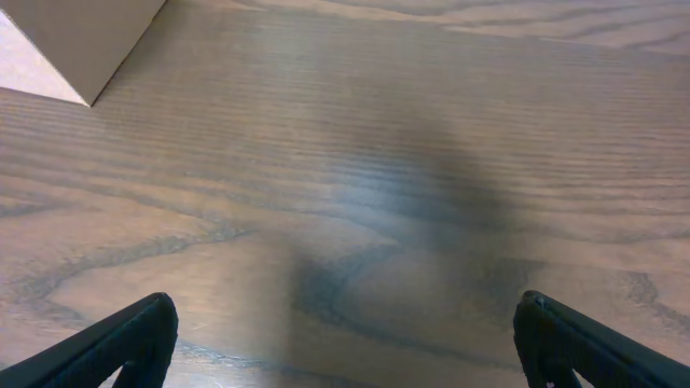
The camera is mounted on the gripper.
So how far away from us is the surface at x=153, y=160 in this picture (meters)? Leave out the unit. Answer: 0.208
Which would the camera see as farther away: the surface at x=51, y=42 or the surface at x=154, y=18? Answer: surface at x=154, y=18
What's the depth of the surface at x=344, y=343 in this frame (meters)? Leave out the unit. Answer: 0.167
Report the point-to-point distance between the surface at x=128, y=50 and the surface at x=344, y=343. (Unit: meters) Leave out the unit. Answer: 0.243
